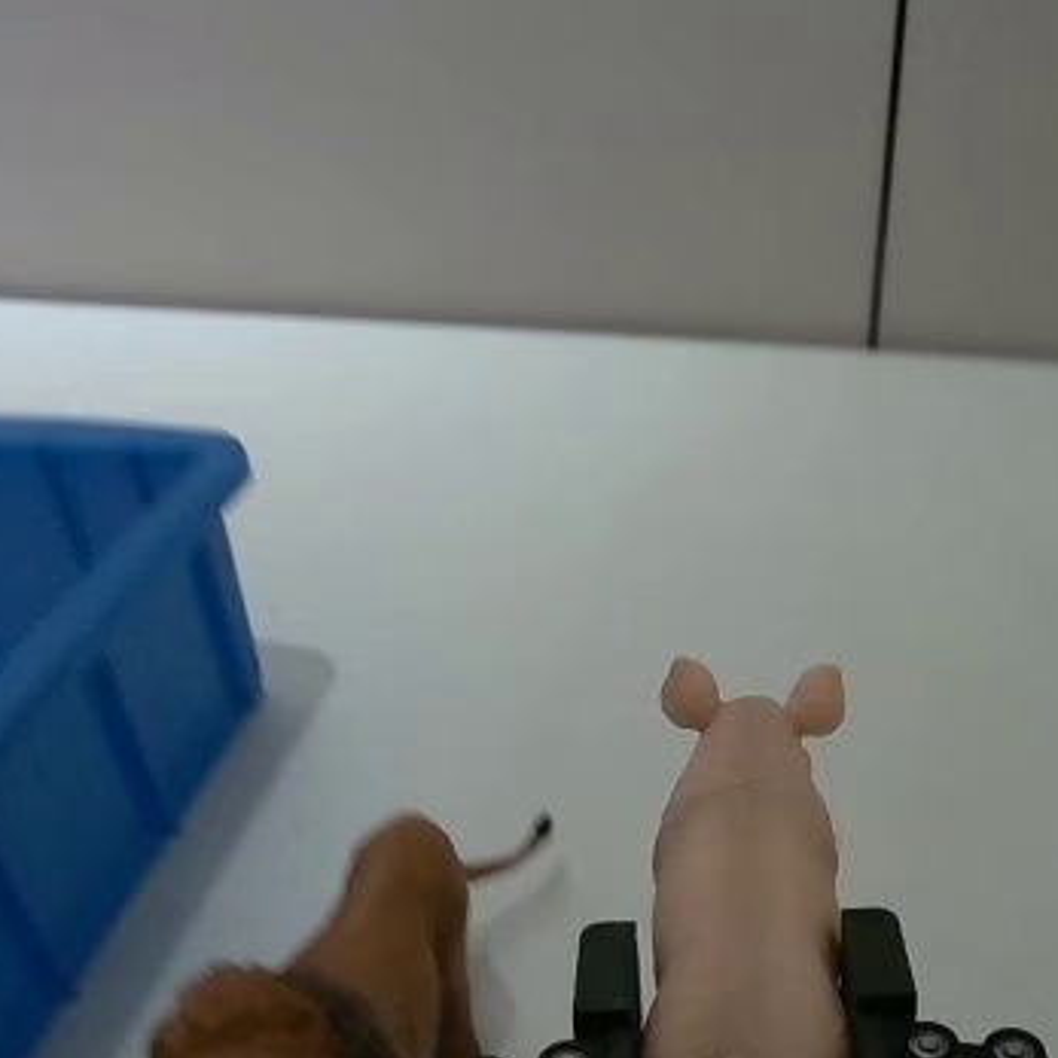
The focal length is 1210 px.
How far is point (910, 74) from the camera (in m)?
0.45
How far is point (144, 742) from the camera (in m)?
0.27
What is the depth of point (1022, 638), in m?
0.35
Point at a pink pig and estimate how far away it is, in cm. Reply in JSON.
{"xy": [748, 821], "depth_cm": 17.5}
